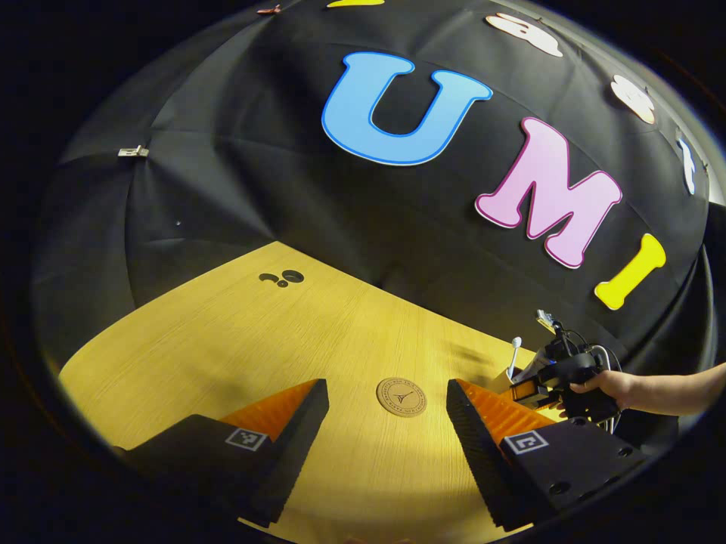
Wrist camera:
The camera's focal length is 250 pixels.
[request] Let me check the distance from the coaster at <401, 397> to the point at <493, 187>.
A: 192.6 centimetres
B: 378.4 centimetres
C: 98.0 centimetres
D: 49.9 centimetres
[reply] D
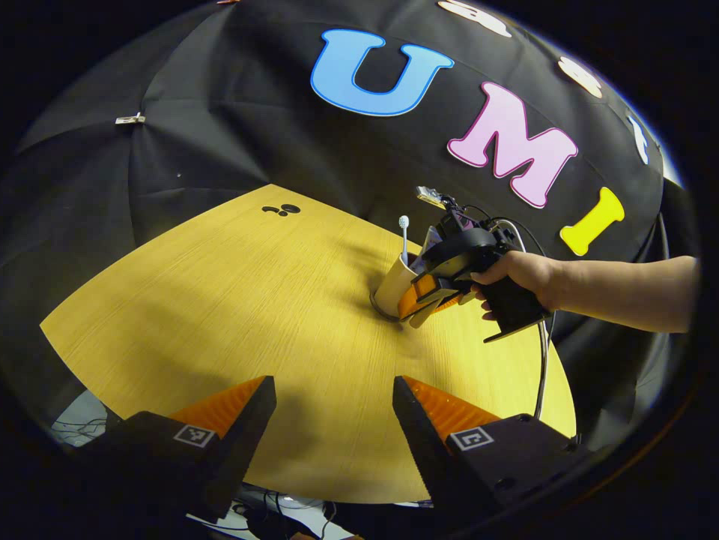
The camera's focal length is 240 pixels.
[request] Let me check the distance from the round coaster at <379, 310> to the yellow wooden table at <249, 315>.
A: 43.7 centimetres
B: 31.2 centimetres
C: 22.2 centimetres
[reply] C
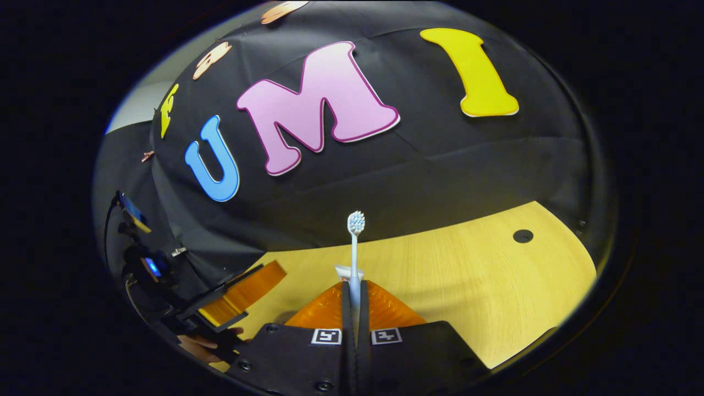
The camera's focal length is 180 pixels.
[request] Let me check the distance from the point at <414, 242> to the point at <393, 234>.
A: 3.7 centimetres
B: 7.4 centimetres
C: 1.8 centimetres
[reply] B
